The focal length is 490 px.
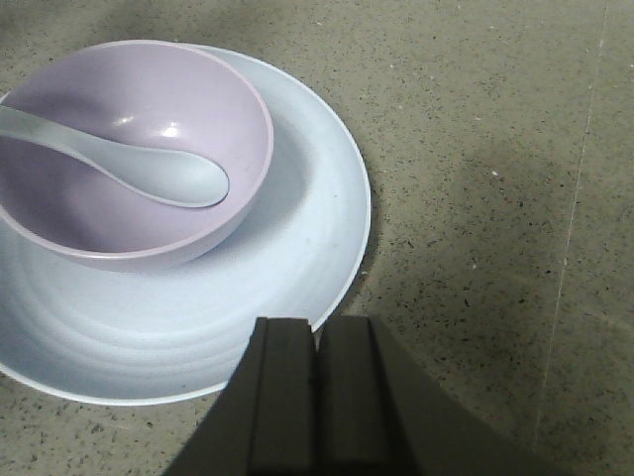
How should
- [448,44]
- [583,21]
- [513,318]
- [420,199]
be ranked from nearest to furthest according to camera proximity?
[513,318]
[420,199]
[448,44]
[583,21]

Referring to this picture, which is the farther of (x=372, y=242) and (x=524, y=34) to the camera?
(x=524, y=34)

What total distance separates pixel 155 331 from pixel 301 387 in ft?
0.584

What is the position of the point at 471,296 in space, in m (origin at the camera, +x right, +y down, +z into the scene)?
(0.088, 0.042, 0.281)

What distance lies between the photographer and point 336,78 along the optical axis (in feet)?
1.185

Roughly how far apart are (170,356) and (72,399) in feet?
0.144

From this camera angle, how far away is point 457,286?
0.283 meters

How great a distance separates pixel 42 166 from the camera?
0.836ft

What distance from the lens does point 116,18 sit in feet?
1.202

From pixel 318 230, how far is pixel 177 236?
3.06 inches

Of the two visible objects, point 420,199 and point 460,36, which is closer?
point 420,199

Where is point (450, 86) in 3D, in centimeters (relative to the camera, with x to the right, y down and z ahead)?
(10.1, -10.3, 37.2)

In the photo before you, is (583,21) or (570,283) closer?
(570,283)

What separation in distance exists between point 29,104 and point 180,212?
0.298 feet

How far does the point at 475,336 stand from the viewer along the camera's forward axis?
269 millimetres

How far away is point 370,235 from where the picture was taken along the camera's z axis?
0.963ft

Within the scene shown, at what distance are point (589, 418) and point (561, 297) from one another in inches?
2.62

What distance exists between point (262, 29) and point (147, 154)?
0.165m

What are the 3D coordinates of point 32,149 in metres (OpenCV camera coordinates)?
(-0.144, -0.037, 0.251)

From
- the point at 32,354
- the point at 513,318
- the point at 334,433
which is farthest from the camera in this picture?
the point at 513,318

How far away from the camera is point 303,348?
0.094 meters

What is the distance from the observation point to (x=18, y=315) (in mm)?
235

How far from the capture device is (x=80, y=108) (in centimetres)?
27.0
